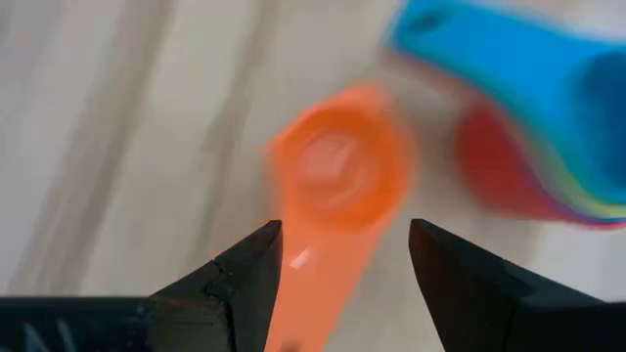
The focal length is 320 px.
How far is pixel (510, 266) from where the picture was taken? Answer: 2.7 inches
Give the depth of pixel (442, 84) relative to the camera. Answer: 7.4 inches
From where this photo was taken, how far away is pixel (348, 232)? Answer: 5.5 inches
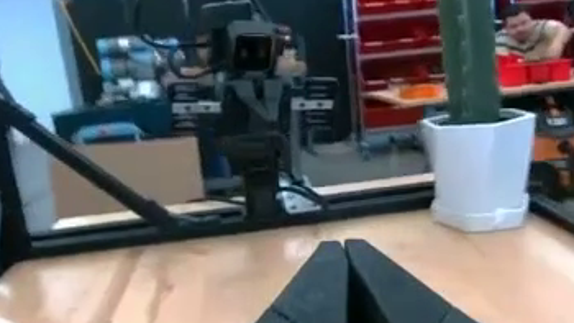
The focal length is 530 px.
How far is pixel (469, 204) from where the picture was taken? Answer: 26.4 inches
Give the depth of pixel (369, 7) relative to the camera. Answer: 163.8 inches
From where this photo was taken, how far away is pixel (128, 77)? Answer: 102.9 inches
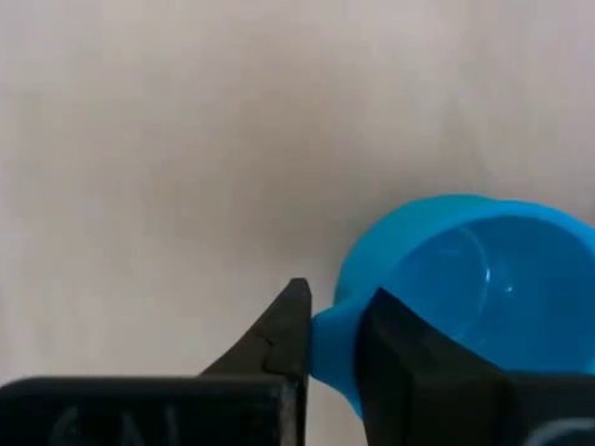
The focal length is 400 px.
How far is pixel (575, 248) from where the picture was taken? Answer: 4.4 inches
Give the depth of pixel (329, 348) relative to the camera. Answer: 3.4 inches
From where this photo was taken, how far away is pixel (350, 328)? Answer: 3.3 inches
